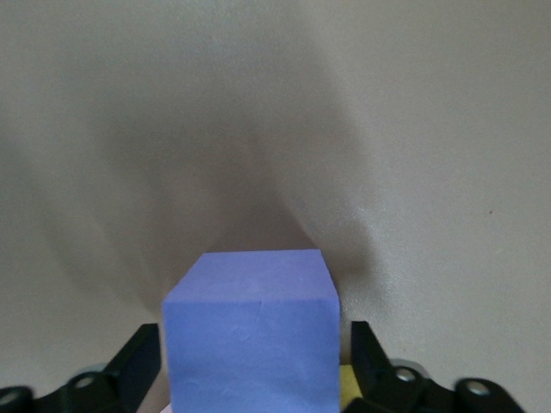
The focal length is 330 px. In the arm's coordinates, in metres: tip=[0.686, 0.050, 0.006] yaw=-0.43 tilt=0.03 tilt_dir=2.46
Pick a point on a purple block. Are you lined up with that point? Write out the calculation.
Purple block: pixel (251, 317)
Spot straight below the gripper: (255, 329)
Offset right in the picture ≈ 0.004 m
Offset up in the picture ≈ 0.032 m
Picture right, in the arm's axes = (cos(yaw), sin(yaw)) = (cos(-0.43), sin(-0.43)) = (0.909, -0.417)
Picture up, in the arm's axes = (-sin(yaw), cos(yaw)) = (0.417, 0.909)
Move = offset right × picture right + offset up × picture up = 0.004 × (0.909, -0.417) + 0.032 × (0.417, 0.909) = (0.017, 0.027) m
Goal = tip + move = (0.686, 0.050) + (0.017, 0.027) = (0.703, 0.077) m
Length of the move = √(0.017² + 0.027²) = 0.032 m
Lined up (within 0.02 m)? 0.032 ≥ 0.02, so no
